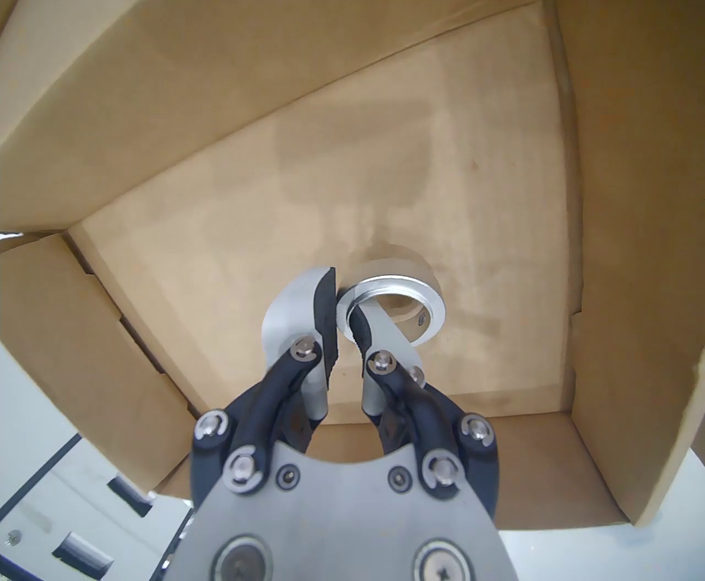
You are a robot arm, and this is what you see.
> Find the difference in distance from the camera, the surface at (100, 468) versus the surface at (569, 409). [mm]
335 mm
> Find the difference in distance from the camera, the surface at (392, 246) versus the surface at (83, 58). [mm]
68 mm
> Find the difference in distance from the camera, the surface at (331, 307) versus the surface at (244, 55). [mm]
38 mm
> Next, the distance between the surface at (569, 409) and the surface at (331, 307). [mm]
158 mm
